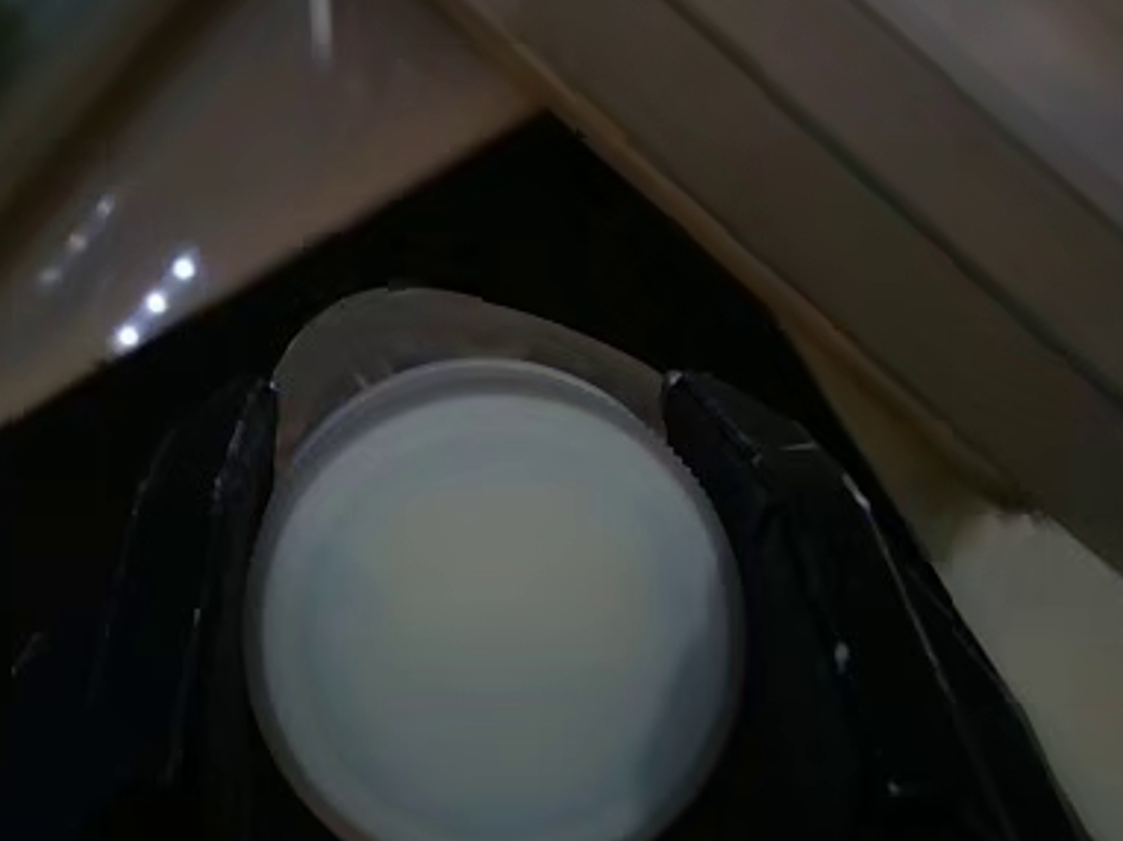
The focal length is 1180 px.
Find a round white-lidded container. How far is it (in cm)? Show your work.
Pixel: (489, 621)
Endpoints: (251, 565), (743, 629)
Apparent span = √((743 - 251)² + (629 - 565)²) = 496 px
True span ≈ 3.4 cm
Depth = focal length × true span / apparent span = 1180 × 3.4 / 496 = 8.1 cm
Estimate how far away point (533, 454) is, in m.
0.08
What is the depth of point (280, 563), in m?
0.08
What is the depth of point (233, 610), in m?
0.08
